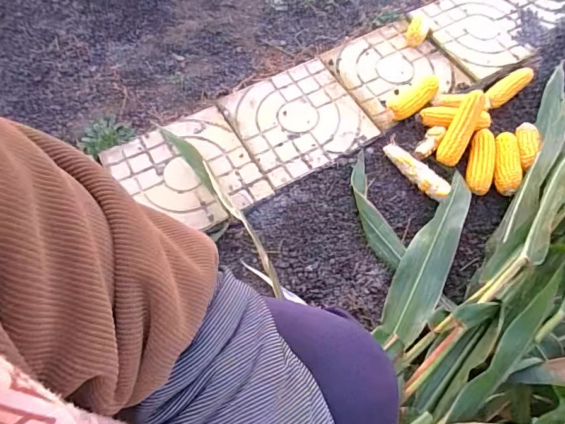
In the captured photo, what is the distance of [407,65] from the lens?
3.366 ft

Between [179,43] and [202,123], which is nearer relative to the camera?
[202,123]

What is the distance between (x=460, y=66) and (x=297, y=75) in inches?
16.19

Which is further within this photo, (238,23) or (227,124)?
(238,23)

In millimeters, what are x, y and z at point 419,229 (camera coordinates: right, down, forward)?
(271, 35, 806)

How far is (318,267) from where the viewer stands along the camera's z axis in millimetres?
794

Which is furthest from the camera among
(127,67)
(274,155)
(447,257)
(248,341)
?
(127,67)

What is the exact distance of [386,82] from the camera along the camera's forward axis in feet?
3.293

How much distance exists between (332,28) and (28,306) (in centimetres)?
110.0

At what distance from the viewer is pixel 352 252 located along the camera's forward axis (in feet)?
2.640

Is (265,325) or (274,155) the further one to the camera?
(274,155)

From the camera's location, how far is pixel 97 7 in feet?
3.735

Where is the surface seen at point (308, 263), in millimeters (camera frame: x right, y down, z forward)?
(51, 100, 798)

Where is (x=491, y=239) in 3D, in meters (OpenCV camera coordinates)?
(0.418, 0.055, 0.816)

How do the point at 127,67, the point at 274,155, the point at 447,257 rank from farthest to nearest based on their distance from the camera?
the point at 127,67 > the point at 274,155 > the point at 447,257

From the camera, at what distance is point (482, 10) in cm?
110.5

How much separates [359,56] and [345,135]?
0.266 metres

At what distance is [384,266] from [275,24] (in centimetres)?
71.9

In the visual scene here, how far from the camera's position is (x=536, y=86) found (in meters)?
0.985

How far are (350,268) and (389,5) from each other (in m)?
0.785

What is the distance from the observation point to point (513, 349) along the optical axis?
1.925 ft

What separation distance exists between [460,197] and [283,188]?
35.4 centimetres

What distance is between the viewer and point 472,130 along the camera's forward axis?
873 millimetres
